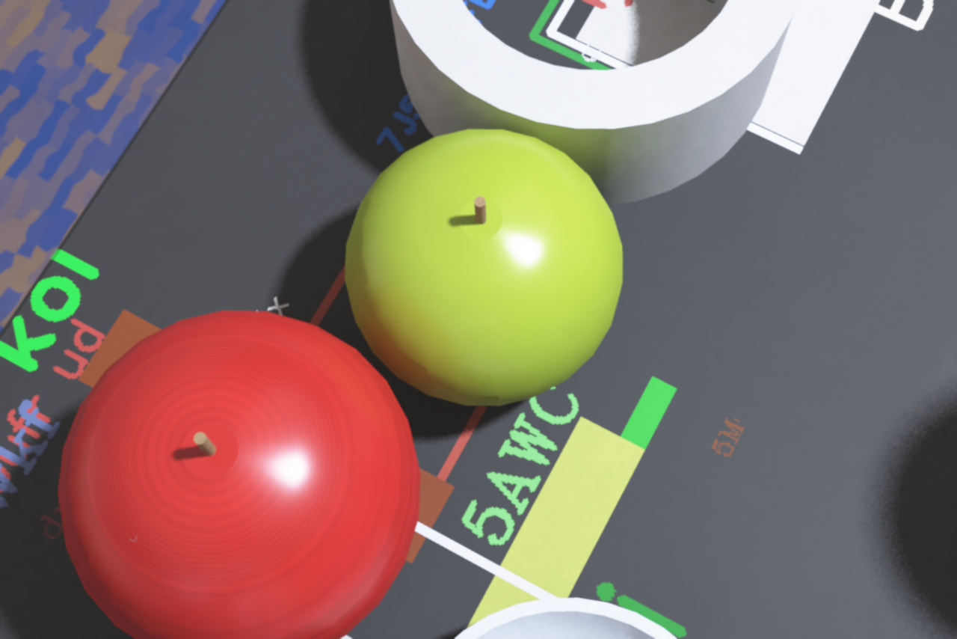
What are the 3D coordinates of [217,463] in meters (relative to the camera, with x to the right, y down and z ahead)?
(-0.054, 0.030, 0.298)

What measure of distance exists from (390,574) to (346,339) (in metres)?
0.08

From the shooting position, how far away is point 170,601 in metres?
0.30

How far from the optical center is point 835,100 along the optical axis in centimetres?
40.4

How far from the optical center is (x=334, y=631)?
31.8 centimetres

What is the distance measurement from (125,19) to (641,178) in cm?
117.9

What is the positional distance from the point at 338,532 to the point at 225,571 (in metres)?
0.02

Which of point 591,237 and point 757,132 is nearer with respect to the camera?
point 591,237

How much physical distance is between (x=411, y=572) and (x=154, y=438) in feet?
0.30

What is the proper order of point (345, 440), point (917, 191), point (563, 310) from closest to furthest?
point (345, 440) → point (563, 310) → point (917, 191)

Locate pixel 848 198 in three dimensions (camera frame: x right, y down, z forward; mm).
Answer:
(100, -33, 394)

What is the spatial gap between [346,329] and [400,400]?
0.080 feet

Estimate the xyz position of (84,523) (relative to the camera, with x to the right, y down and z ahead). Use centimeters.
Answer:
(-8.3, 4.3, 30.7)

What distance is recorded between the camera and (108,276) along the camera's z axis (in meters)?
0.39

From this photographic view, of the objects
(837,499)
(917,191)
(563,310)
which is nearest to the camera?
(563,310)

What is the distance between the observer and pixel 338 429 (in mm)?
307

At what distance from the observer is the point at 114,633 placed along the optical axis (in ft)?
1.19

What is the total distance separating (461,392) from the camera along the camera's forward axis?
0.34 meters

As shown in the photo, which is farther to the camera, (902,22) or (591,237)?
(902,22)

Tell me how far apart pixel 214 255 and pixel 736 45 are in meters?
0.15

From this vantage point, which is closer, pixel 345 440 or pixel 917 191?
pixel 345 440

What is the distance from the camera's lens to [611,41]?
411 mm

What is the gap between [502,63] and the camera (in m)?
0.36
